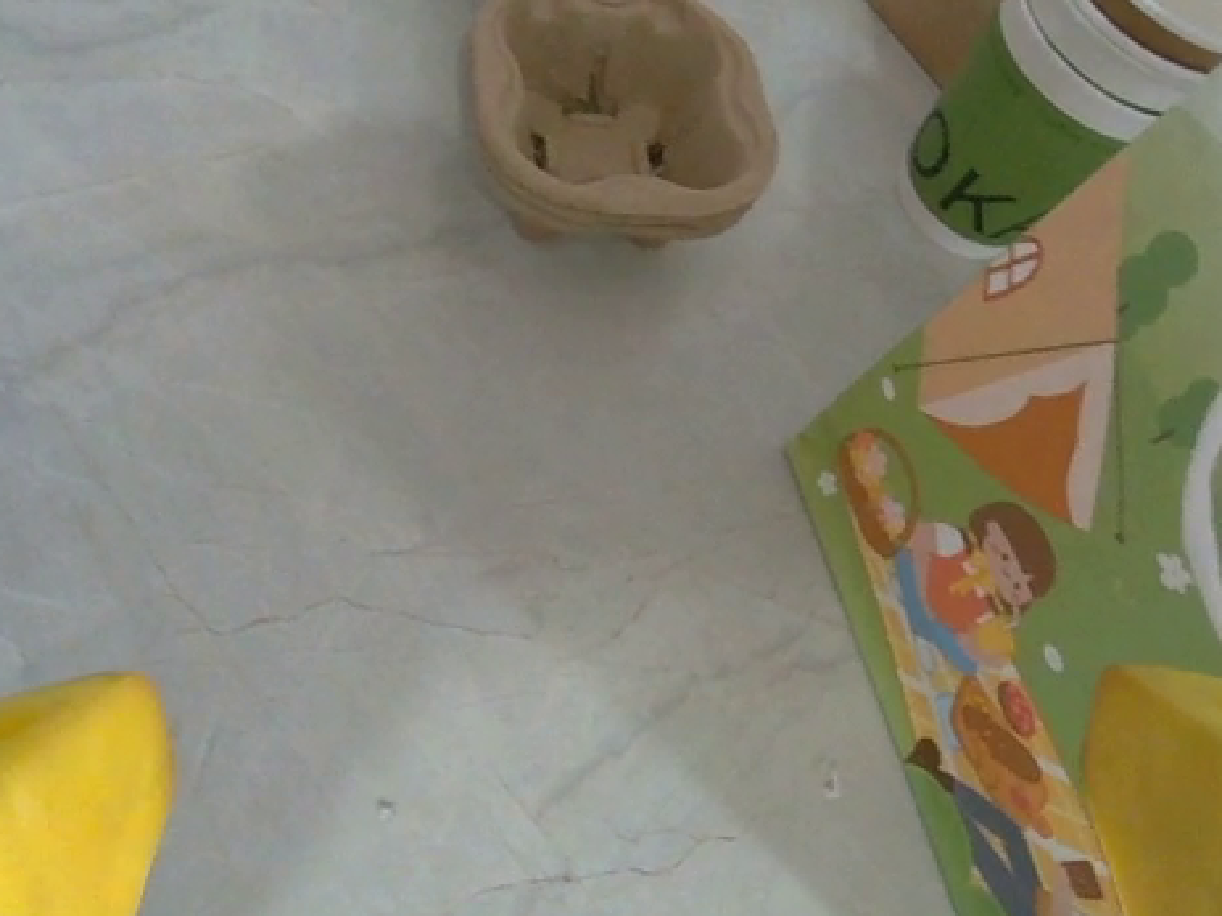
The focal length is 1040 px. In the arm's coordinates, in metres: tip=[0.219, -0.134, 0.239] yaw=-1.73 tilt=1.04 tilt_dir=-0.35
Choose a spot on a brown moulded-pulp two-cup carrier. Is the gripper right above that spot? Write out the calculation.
Brown moulded-pulp two-cup carrier: at (621, 120)
Where the gripper would land: (357, 892)
Error right in the picture ≈ 0.065 m
Error up in the picture ≈ 0.269 m
Picture right, in the arm's axes = (cos(yaw), sin(yaw)) = (cos(-1.73), sin(-1.73)) = (-0.159, -0.987)
Picture up, in the arm's axes = (-sin(yaw), cos(yaw)) = (0.987, -0.159)
Move = error right × picture right + error up × picture up = 0.065 × (-0.159, -0.987) + 0.269 × (0.987, -0.159) = (0.255, -0.107) m
Target = tip + move = (0.219, -0.134) + (0.255, -0.107) = (0.474, -0.241) m
Distance to move = √(0.255² + (-0.107)²) = 0.277 m
Lined up (within 0.02 m)? 0.277 ≥ 0.02, so no
